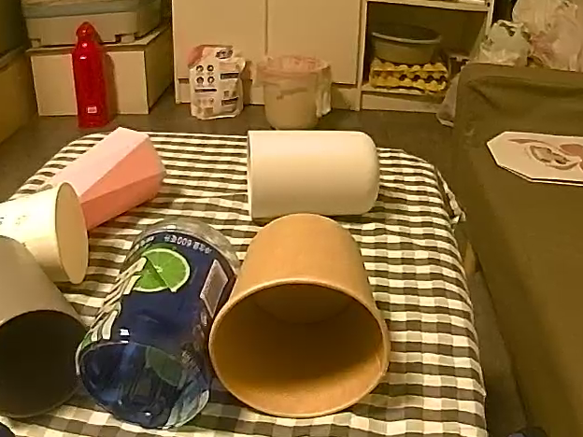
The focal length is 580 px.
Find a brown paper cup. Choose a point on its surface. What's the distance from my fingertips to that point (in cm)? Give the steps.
Where the fingertips would meet: pixel (266, 417), depth: about 12.9 cm
Brown paper cup: pixel (299, 342), depth: about 34.2 cm
Ahead = object depth - fingertip depth = 34.2 - 12.9 = 21.3 cm
Right of the fingertips: about 2.1 cm
Down from the fingertips: about 1.3 cm
Total distance = sqrt(ahead^2 + right^2 + down^2) = sqrt(21.3^2 + 2.1^2 + 1.3^2) = 21.4 cm
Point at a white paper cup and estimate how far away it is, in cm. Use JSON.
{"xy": [45, 219], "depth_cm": 35.3}
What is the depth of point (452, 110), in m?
1.96
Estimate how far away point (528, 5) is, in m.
1.84
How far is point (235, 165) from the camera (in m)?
0.56
